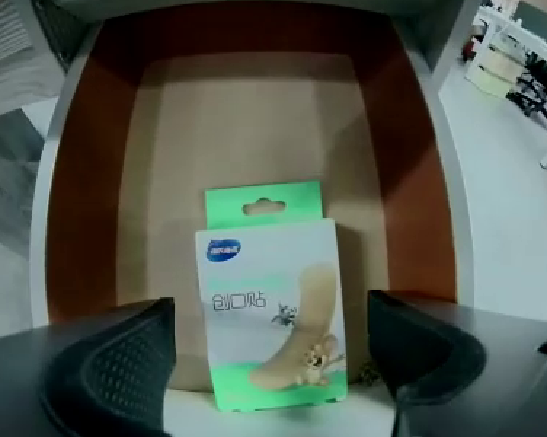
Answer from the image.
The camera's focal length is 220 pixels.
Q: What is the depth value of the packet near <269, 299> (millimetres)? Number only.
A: 103
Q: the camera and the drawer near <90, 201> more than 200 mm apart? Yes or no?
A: no
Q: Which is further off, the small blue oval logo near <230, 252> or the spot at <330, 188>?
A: spot at <330, 188>
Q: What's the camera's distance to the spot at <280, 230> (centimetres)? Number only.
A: 10.7
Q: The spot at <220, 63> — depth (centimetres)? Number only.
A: 14.4
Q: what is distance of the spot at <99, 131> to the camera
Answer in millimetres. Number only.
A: 105
